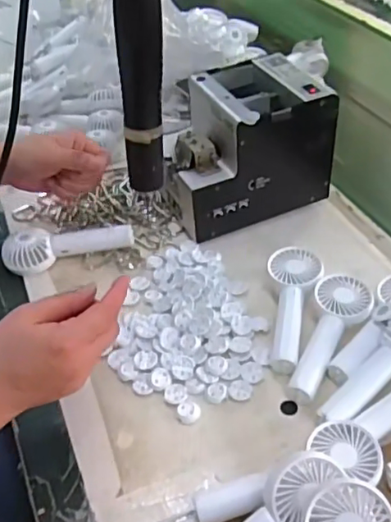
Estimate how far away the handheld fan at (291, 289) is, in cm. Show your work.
Edge pixels: (290, 246), (290, 372)
Physical span ≈ 12.4 cm
Apparent span = 372 - 246 = 126 px
Focal length ≈ 570 px
Distance from the camera = focal length · physical span / apparent span = 570 · 12.4 / 126 = 56.1 cm
